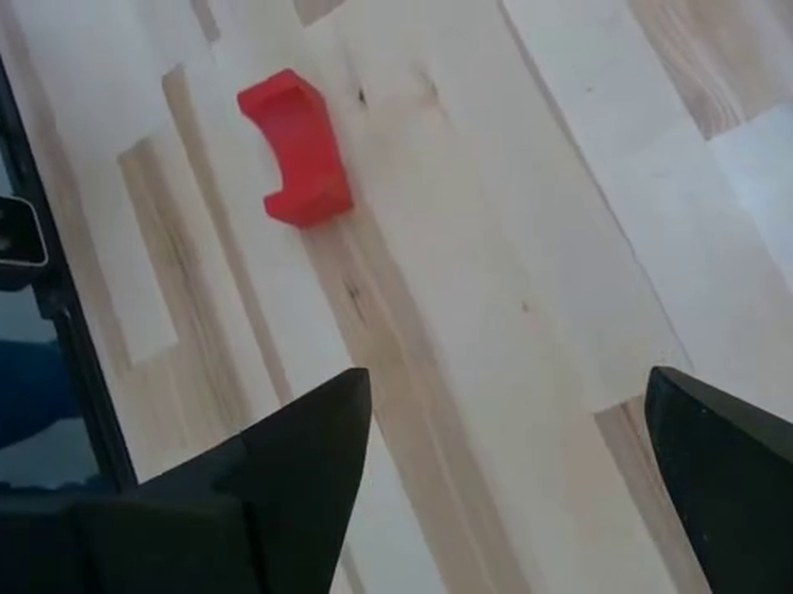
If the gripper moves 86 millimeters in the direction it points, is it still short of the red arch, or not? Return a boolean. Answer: True
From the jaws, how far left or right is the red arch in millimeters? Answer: 86 millimeters to the left
